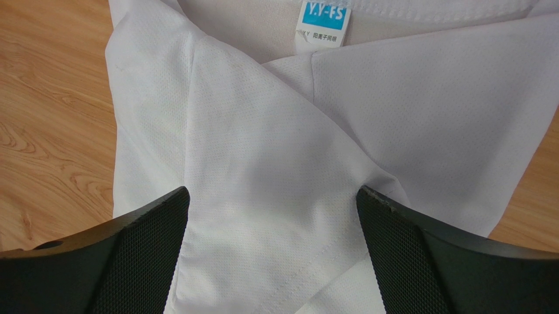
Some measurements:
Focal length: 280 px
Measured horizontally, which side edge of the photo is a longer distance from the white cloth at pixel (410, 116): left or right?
left
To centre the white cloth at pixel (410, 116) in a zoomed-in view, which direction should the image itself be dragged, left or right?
left
